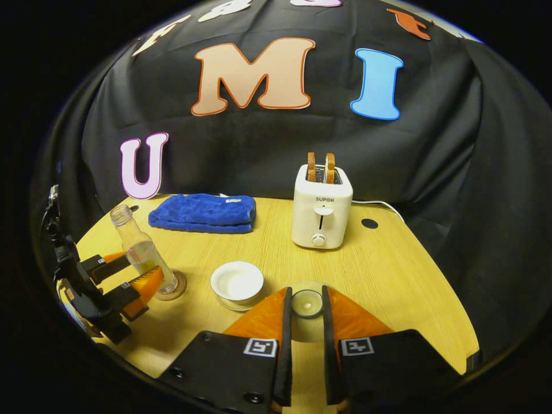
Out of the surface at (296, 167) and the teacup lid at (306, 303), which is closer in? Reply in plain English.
Of the teacup lid at (306, 303) and the surface at (296, 167), the one nearer the lens is the teacup lid at (306, 303).
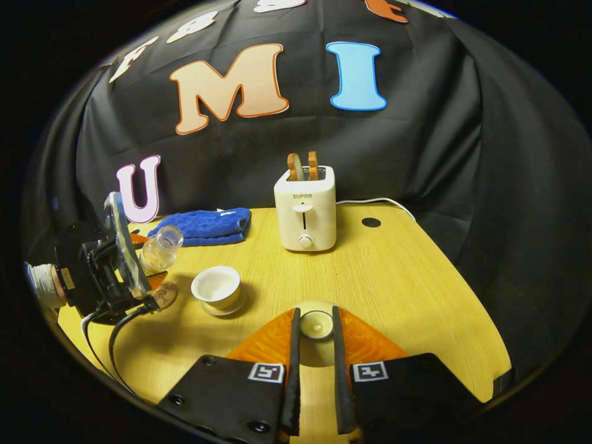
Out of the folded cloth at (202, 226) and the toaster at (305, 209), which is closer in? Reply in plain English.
Of the toaster at (305, 209) and the folded cloth at (202, 226), the one nearer the lens is the toaster.
